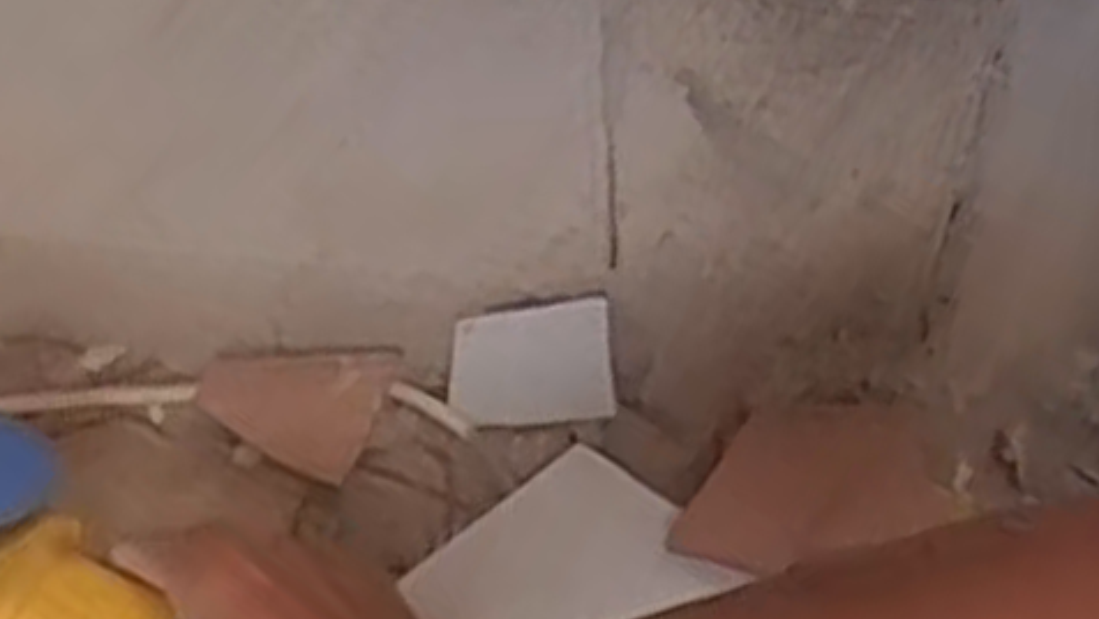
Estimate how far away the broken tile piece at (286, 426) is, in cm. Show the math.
Endpoints: (193, 399), (386, 399)
Real size ≈ 9.4 cm
Size in the image = 386 - 193 = 193 px
Focal length ≈ 1590 px
Depth = focal length × real size / size in the image = 1590 × 9.4 / 193 = 77.4 cm
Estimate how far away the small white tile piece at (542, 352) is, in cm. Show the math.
Endpoints: (449, 364), (612, 364)
Real size ≈ 7.9 cm
Size in the image = 612 - 449 = 163 px
Depth = focal length × real size / size in the image = 1590 × 7.9 / 163 = 77.1 cm
